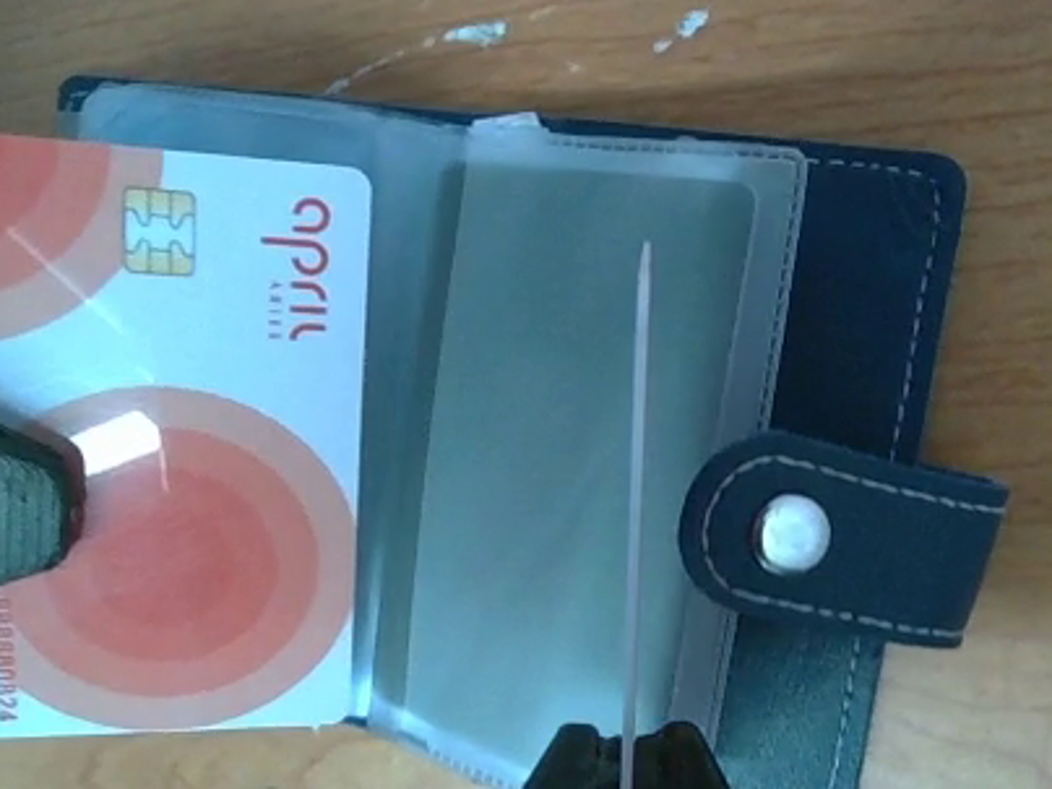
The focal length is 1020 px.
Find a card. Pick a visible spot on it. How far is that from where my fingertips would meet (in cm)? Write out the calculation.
Where the fingertips would meet: pixel (637, 766), depth ~ 9.6 cm
Card: pixel (157, 308), depth ~ 13.4 cm
Ahead = object depth - fingertip depth = 13.4 - 9.6 = 3.8 cm
Right of the fingertips ~ -6.3 cm
Down from the fingertips ~ -4.7 cm
Distance = sqrt(ahead**2 + right**2 + down**2) = sqrt(3.8**2 + (-6.3)**2 + (-4.7)**2) = 8.7 cm
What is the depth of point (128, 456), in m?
0.138
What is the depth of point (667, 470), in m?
0.130
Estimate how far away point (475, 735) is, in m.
0.149
